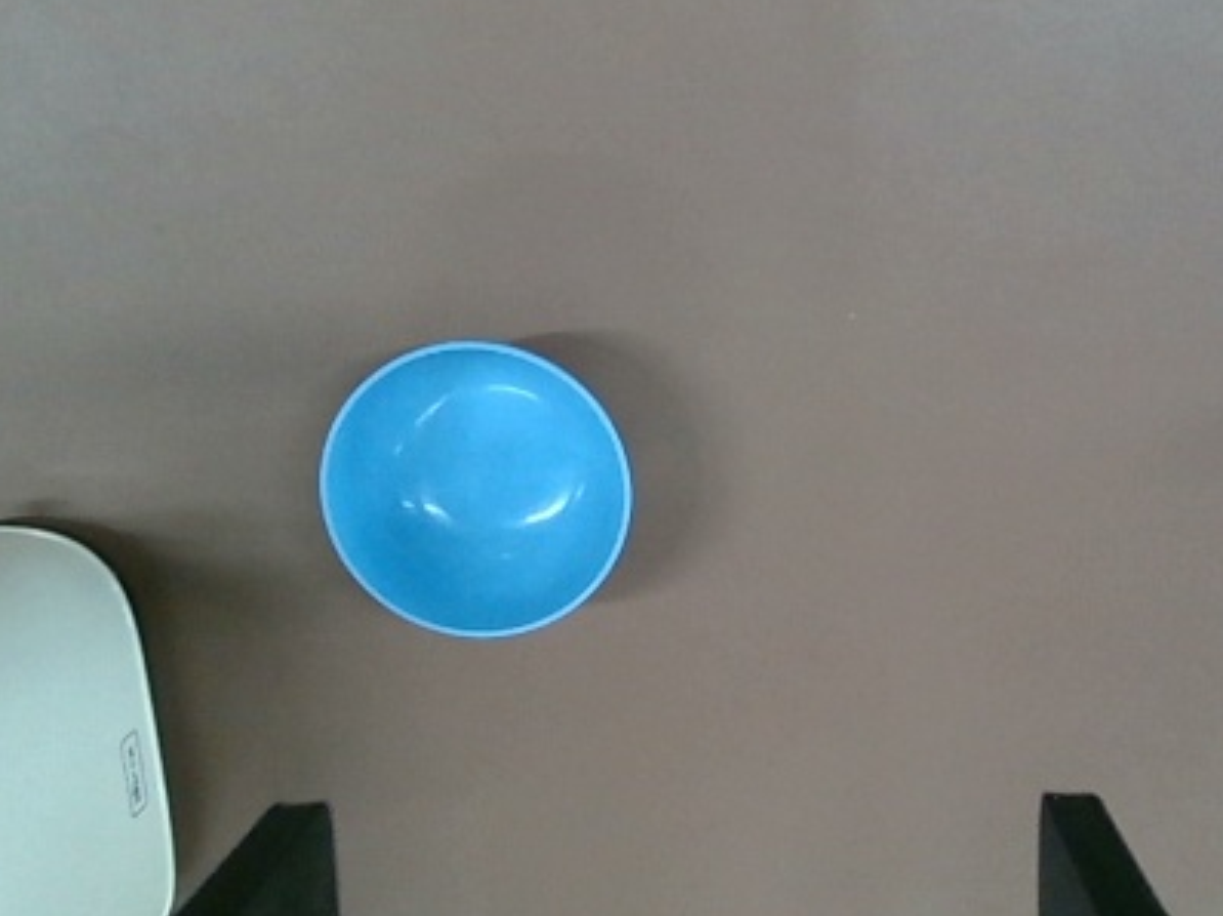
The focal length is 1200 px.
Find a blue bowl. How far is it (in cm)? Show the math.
Position in the image: (474, 471)
Endpoints: (321, 488), (631, 488)
Apparent size = 631 - 321 = 310 px
Real size ≈ 13.5 cm
Distance = focal length · real size / apparent size = 1200 · 13.5 / 310 = 52.3 cm
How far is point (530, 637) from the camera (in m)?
0.592
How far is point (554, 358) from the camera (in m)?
0.562
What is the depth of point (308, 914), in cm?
14.2
